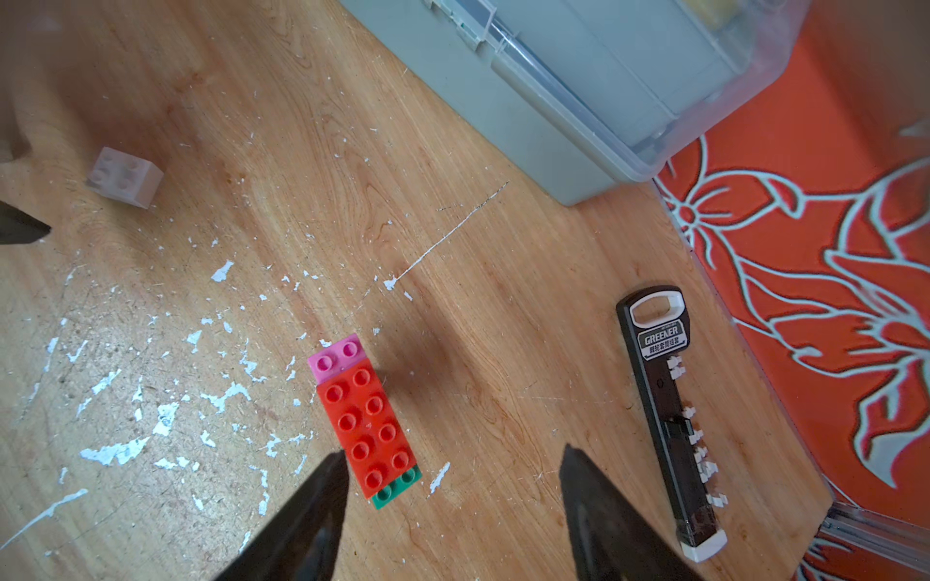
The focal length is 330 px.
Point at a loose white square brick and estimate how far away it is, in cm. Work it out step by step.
Location: (124, 177)
Edges: (117, 201), (132, 155)
Span in the image = √((132 − 117)² + (201 − 155)²) = 48 px
Actual span ≈ 3.6 cm
Distance = focal length × actual span / span in the image = 330 × 3.6 / 48 = 24.8 cm
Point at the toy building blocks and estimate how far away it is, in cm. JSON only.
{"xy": [366, 427], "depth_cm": 18.2}
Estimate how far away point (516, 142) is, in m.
0.341
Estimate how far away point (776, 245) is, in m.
0.383
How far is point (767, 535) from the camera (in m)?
0.398
